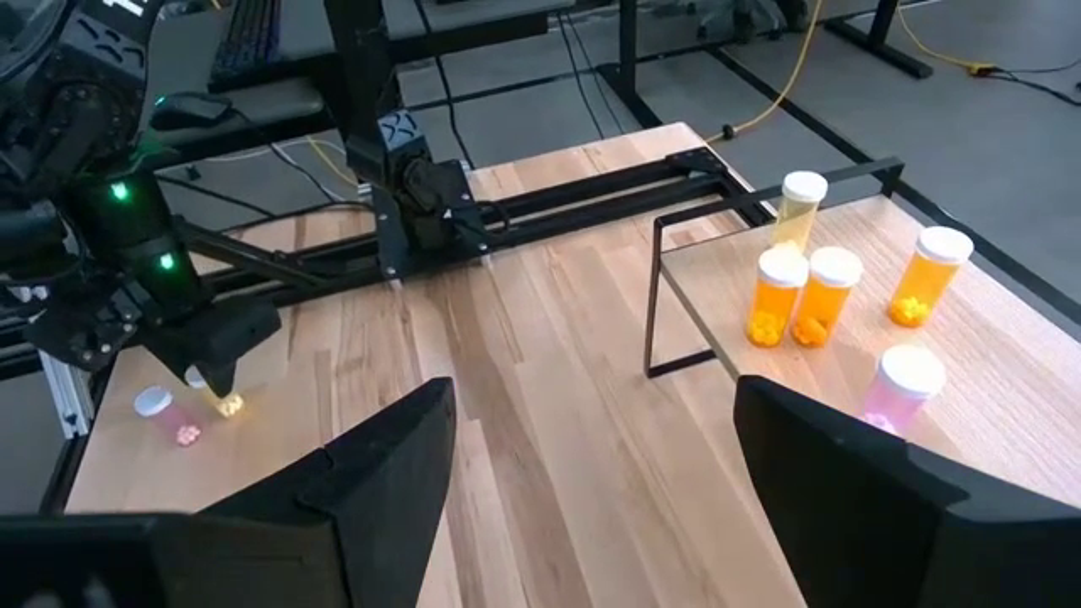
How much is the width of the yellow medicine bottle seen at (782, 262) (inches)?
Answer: approx. 0.9 in
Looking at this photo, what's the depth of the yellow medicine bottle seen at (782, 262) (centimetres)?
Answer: approx. 30.5 cm
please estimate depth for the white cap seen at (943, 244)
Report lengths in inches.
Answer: approx. 12.1 in
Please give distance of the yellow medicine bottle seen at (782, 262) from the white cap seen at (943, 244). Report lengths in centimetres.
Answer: approx. 9.3 cm
